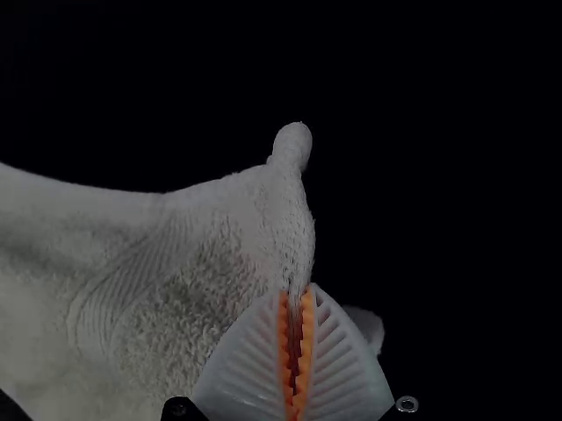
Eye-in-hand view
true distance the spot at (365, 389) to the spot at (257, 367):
2 cm
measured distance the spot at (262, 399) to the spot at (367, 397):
2 cm
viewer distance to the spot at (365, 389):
9 cm
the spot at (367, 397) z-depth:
9 cm
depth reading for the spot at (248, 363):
9 cm
